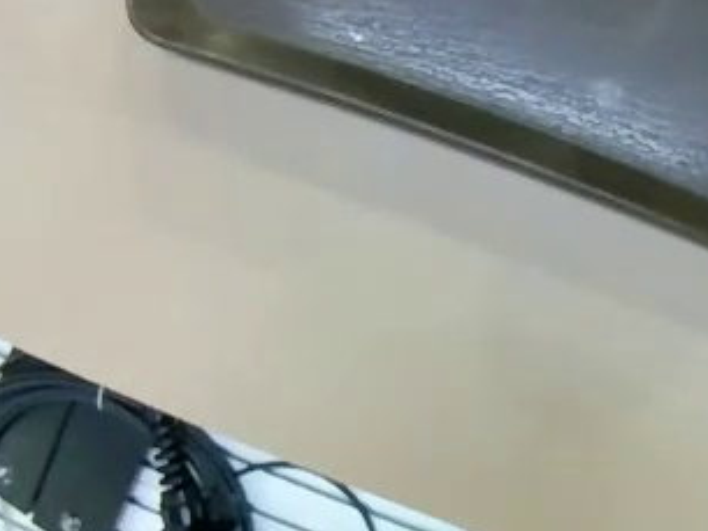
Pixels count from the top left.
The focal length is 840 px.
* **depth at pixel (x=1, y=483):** 22.1 in.
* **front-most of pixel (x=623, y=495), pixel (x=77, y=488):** Pixel (x=623, y=495).
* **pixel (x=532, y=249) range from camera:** 14.1 in.
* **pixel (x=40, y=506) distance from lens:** 21.9 in.
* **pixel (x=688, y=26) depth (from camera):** 13.2 in.
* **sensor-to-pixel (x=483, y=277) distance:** 14.3 in.
